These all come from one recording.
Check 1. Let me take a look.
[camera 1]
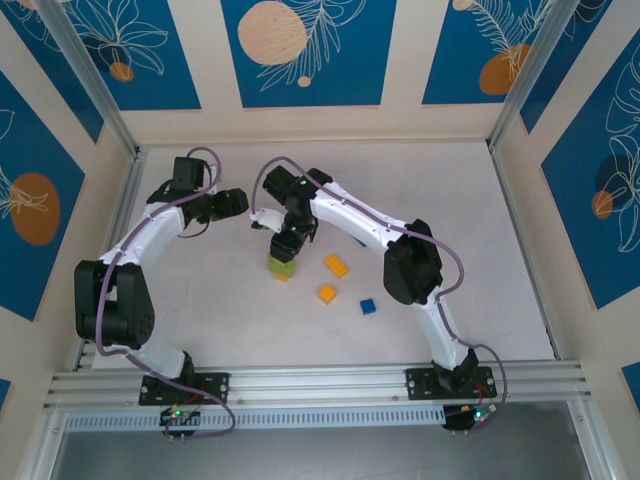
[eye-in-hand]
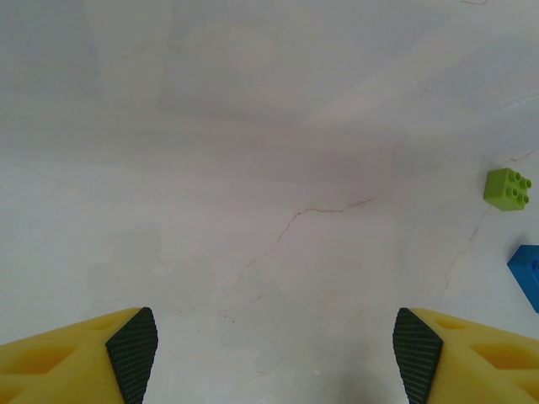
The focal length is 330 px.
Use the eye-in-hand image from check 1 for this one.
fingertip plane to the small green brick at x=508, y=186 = 8.5 inches
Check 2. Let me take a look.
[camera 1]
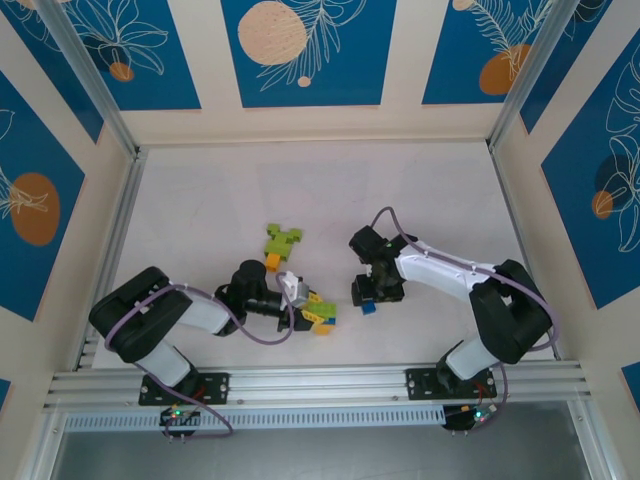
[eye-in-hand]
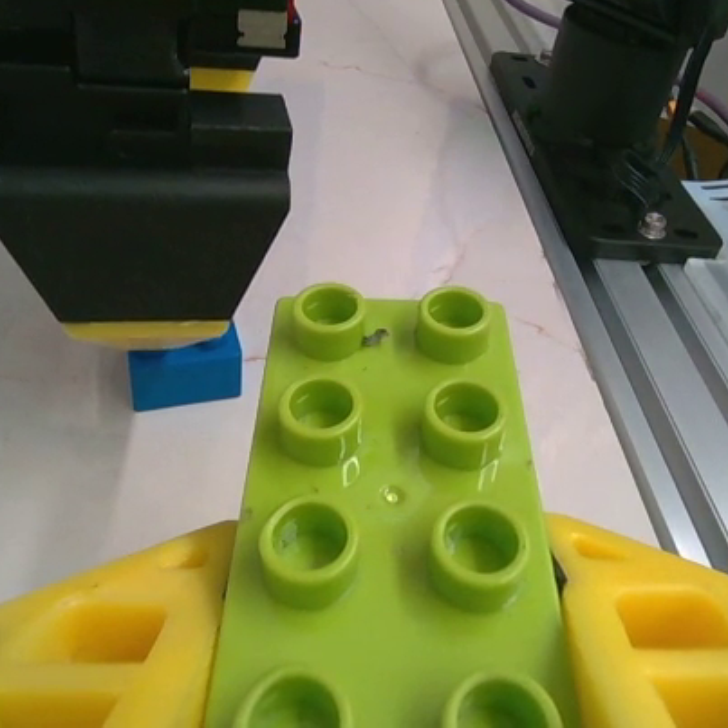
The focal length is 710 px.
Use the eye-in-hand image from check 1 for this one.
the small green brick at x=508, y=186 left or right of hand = Right
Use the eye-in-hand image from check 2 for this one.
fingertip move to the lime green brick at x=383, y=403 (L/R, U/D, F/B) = Left 0.0 inches, up 1.0 inches, back 0.0 inches
